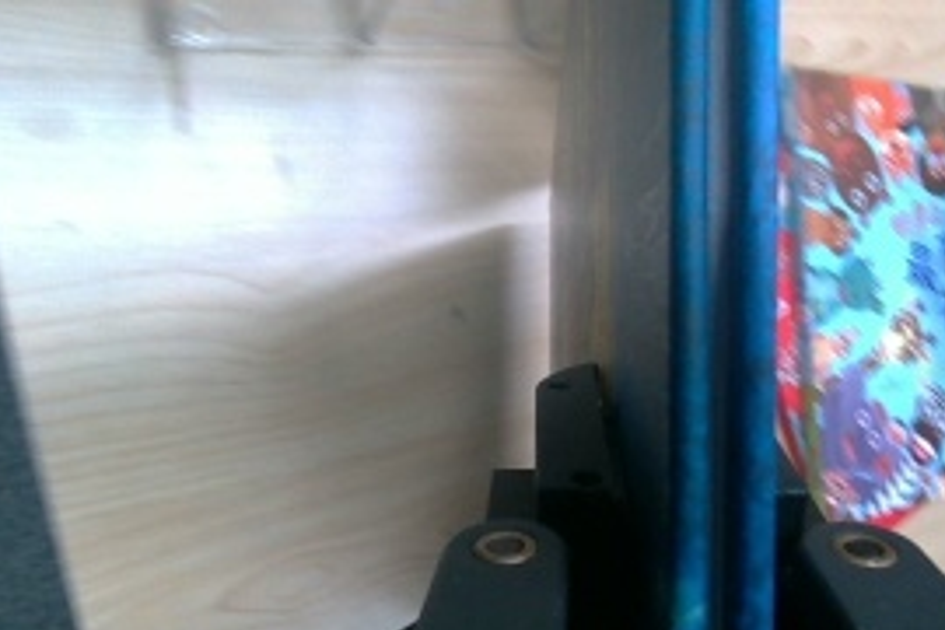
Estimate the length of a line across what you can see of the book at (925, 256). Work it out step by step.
Real size ≈ 25.9 cm
Edges: (925, 89), (925, 502)
Size in the image = 502 − 89 = 413 px
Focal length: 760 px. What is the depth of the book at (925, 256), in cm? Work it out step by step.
Depth = focal length × real size ÷ size in the image = 760 × 25.9 ÷ 413 = 47.7 cm
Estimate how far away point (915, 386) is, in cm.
46.4
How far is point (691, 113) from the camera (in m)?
0.065
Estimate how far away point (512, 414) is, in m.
0.357
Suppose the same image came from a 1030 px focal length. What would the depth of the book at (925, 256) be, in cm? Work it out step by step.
Depth = focal length × real size ÷ size in the image = 1030 × 25.9 ÷ 413 = 64.6 cm
